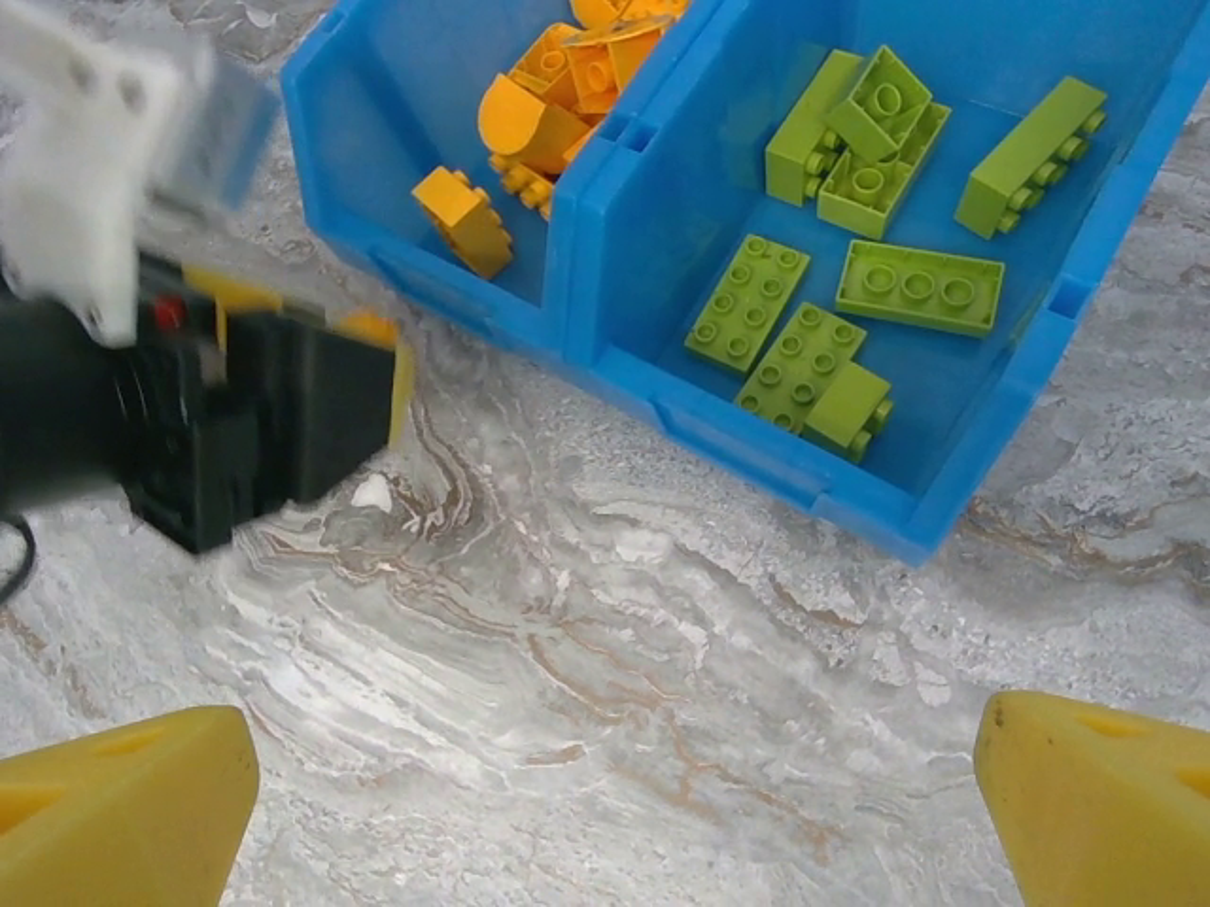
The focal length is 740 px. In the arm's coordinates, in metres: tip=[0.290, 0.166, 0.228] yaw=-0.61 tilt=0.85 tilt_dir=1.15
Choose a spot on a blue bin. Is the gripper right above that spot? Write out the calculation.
Blue bin: at (757, 444)
Spot straight below the gripper: (732, 745)
Gap right in the picture ≈ 0.021 m
Gap up in the picture ≈ 0.100 m
Picture right, in the arm's axes = (cos(yaw), sin(yaw)) = (cos(-0.61), sin(-0.61)) = (0.820, -0.573)
Picture up, in the arm's axes = (-sin(yaw), cos(yaw)) = (0.573, 0.820)
Move = gap right · picture right + gap up · picture up = 0.021 · (0.820, -0.573) + 0.100 · (0.573, 0.820) = (0.075, 0.070) m
Goal = tip + move = (0.290, 0.166) + (0.075, 0.070) = (0.365, 0.236) m
Length of the move = √(0.075² + 0.070²) = 0.103 m
Lined up (within 0.02 m)? 0.103 ≥ 0.02, so no
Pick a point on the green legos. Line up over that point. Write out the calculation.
Green legos: at (919, 290)
Spot straight below the gripper: (732, 745)
Gap right in the picture ≈ 0.097 m
Gap up in the picture ≈ 0.180 m
Picture right, in the arm's axes = (cos(yaw), sin(yaw)) = (cos(-0.61), sin(-0.61)) = (0.820, -0.573)
Picture up, in the arm's axes = (-sin(yaw), cos(yaw)) = (0.573, 0.820)
Move = gap right · picture right + gap up · picture up = 0.097 · (0.820, -0.573) + 0.180 · (0.573, 0.820) = (0.183, 0.092) m
Goal = tip + move = (0.290, 0.166) + (0.183, 0.092) = (0.473, 0.258) m
Length of the move = √(0.183² + 0.092²) = 0.205 m
Lined up to begin with (within 0.02 m)? 0.205 ≥ 0.02, so no
